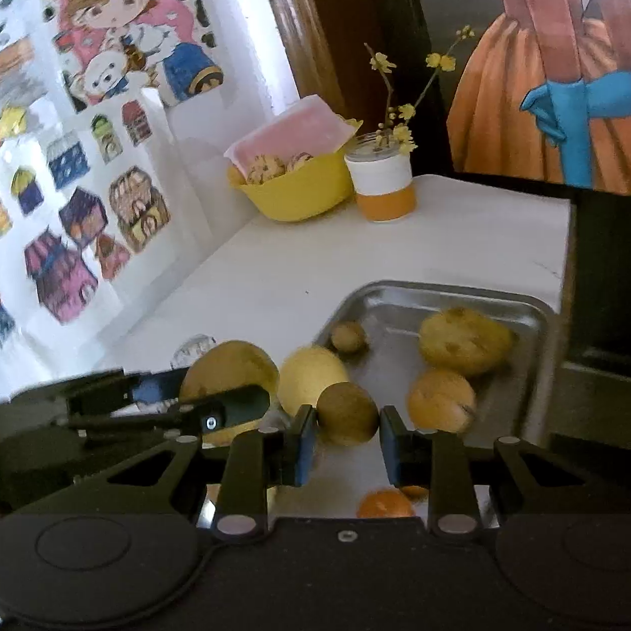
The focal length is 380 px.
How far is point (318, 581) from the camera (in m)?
0.04
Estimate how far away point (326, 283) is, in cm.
42.8
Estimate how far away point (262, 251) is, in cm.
51.9
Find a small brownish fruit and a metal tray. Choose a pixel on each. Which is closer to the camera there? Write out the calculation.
Small brownish fruit: at (347, 412), depth ≈ 14.0 cm
Metal tray: at (543, 326), depth ≈ 28.4 cm
Depths: 14.0 < 28.4
Closer to the camera: small brownish fruit
